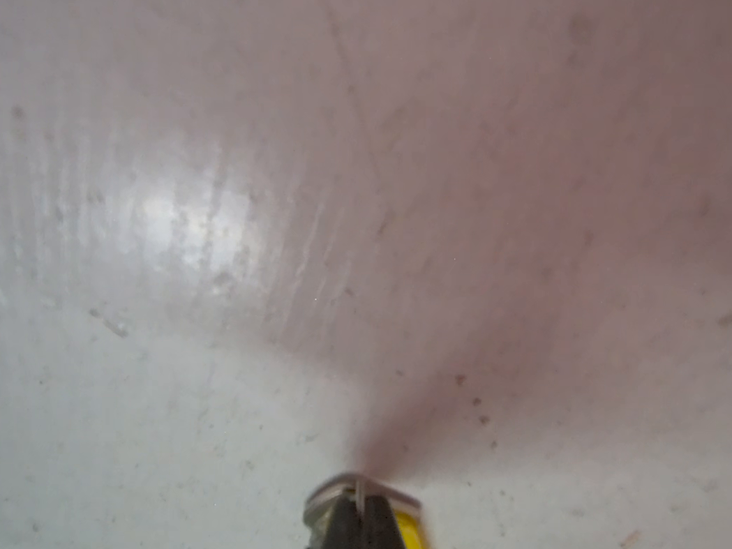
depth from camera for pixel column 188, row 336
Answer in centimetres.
It's 8.3 cm away.

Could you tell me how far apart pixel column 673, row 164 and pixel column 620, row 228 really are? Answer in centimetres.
~1.0 cm

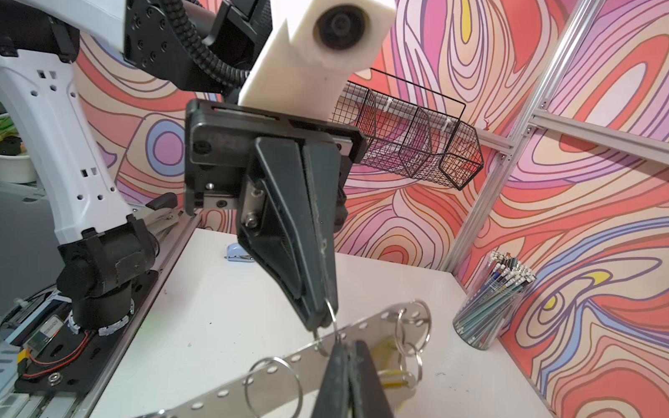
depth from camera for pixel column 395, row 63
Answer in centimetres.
It's 61.0 cm away.

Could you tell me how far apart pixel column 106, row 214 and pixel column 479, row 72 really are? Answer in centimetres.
~75.3 cm

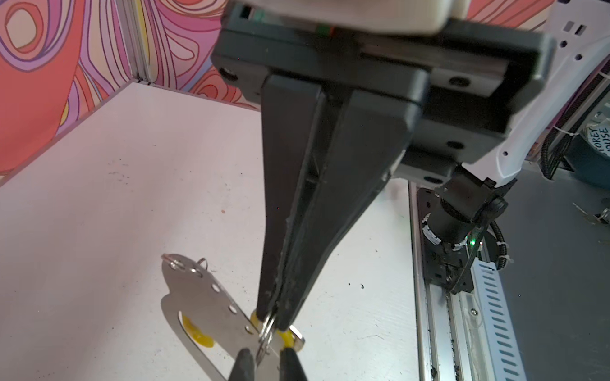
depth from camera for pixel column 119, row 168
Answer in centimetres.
It's 54.2 cm away.

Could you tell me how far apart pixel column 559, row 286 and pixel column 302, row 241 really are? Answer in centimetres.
~59.8 cm

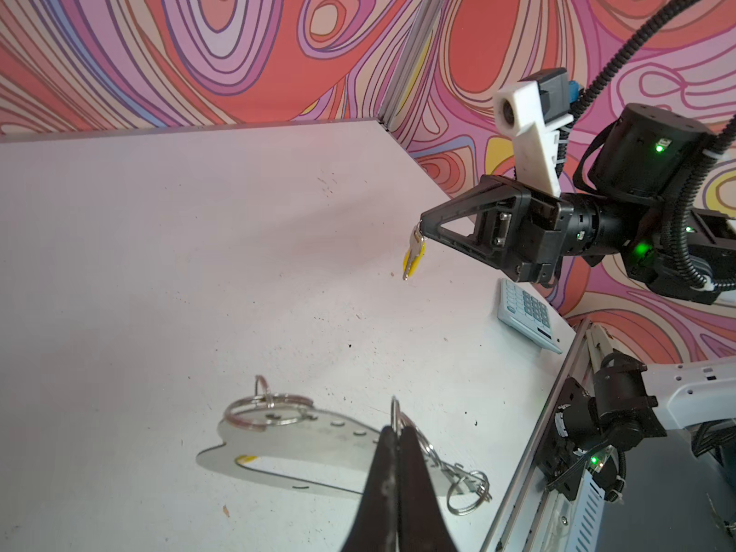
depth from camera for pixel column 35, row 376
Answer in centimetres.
It's 30.7 cm away.

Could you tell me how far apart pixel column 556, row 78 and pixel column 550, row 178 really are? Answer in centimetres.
~6.7 cm

